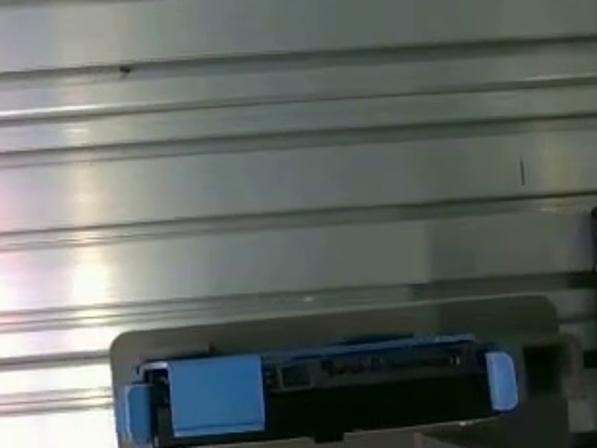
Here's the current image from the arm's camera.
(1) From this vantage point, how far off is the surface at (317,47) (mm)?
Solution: 402 mm
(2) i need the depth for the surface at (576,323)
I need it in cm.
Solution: 39.4 cm
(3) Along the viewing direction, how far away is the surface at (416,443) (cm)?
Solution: 36.7 cm
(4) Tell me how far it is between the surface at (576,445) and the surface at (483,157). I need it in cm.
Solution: 15.1 cm
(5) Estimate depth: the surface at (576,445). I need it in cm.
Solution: 38.3 cm
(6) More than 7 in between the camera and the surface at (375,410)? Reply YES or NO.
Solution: YES
